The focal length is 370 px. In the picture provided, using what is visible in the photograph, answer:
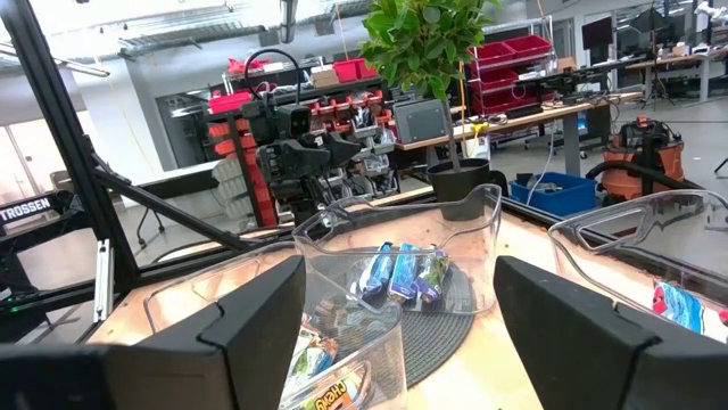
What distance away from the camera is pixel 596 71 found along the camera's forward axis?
3.446 m

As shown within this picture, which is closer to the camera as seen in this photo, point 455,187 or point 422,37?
point 422,37

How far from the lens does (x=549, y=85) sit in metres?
3.506

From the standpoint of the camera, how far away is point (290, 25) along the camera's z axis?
4.613m

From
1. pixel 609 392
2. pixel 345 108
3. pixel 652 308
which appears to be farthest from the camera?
pixel 345 108

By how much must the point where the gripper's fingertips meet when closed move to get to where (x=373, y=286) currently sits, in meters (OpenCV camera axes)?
(0.000, 0.083, 0.360)

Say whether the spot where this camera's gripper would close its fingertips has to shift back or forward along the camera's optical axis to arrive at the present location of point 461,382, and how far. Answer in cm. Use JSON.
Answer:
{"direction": "forward", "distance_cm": 21.8}

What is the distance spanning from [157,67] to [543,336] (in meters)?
5.762

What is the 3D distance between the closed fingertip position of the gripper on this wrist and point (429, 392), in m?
0.263

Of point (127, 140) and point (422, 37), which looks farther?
point (127, 140)

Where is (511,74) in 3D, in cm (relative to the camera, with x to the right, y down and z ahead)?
(200.0, -180.7, 500.3)

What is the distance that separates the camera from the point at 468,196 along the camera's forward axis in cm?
66.9

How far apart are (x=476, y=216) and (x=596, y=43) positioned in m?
4.139

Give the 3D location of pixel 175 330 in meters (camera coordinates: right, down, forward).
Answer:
(-0.032, 0.021, 0.061)

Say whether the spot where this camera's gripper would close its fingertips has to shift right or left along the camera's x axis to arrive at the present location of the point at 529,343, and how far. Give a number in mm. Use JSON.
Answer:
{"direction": "right", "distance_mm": 29}

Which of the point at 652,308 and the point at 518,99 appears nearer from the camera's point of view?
the point at 652,308

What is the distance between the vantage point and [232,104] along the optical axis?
2667mm

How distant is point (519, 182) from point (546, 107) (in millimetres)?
663

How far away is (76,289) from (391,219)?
653mm

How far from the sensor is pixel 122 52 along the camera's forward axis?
15.300 feet

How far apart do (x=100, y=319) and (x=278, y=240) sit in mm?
326

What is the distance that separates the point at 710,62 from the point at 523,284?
22.925ft

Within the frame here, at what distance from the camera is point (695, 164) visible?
10.370 feet

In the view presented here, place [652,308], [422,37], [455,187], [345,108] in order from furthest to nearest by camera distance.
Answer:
[345,108] → [455,187] → [422,37] → [652,308]

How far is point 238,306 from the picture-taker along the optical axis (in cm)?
7.1

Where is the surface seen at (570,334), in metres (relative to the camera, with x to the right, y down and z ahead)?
(0.041, 0.026, 0.073)

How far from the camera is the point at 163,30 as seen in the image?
4.655 meters
